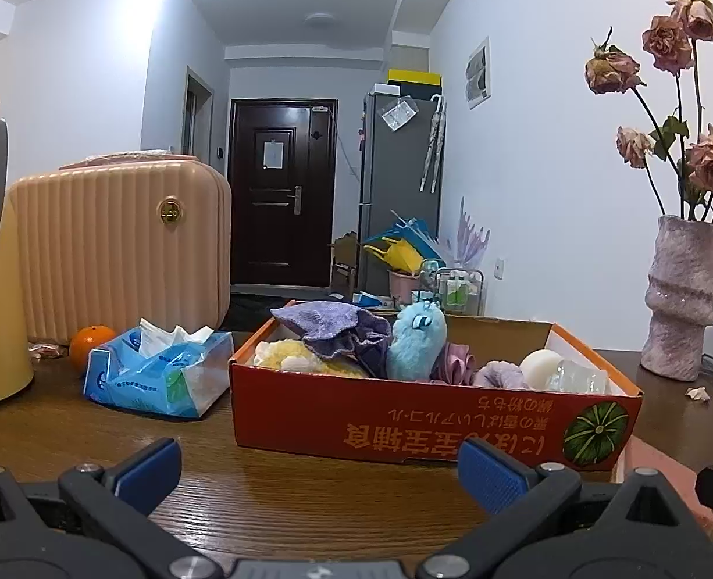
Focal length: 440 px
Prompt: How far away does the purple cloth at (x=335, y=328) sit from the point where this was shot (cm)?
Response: approx. 32.1 cm

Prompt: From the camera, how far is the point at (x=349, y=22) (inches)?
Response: approx. 134.0 in

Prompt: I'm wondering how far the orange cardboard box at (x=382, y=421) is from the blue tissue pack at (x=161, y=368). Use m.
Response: approx. 0.198 m

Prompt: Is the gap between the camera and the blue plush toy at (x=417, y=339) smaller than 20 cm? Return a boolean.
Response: false

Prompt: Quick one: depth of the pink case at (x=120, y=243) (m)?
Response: approx. 0.443 m

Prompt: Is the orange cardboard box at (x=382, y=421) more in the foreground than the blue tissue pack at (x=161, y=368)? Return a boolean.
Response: true

